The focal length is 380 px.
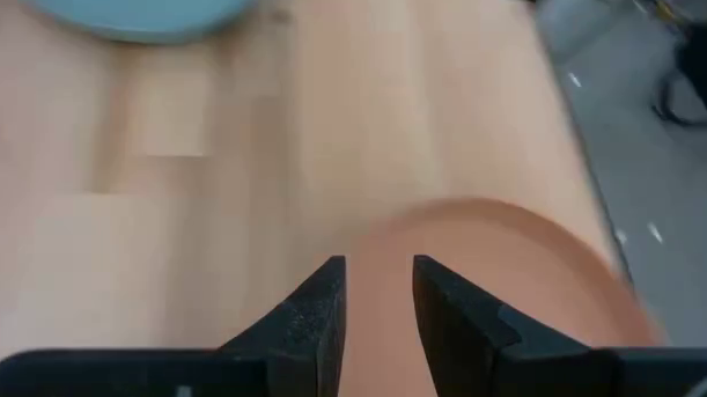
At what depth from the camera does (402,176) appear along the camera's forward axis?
0.708ft

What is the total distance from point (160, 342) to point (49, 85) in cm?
17.7

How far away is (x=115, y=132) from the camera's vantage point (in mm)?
232

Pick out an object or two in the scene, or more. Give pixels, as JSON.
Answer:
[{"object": "peach-orange plate", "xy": [491, 272]}]

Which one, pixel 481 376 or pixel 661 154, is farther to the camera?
pixel 661 154

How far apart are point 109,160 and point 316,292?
0.206 meters

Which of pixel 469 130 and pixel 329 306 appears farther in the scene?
pixel 469 130

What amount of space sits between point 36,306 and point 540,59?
35.6 cm

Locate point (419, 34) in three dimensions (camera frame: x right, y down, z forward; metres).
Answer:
(0.046, -0.115, 0.263)

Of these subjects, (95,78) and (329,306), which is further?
(95,78)

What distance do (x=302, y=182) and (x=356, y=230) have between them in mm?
70

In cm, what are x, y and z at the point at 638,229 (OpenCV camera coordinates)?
(101.3, 11.1, 132.9)

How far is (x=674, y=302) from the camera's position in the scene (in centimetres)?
124.2

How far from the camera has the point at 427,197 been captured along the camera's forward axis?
21.5 centimetres

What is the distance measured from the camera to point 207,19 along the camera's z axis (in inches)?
10.80

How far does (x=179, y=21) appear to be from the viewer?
273 mm

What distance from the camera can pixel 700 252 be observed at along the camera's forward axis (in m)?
1.356

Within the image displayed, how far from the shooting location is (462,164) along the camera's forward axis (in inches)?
9.01
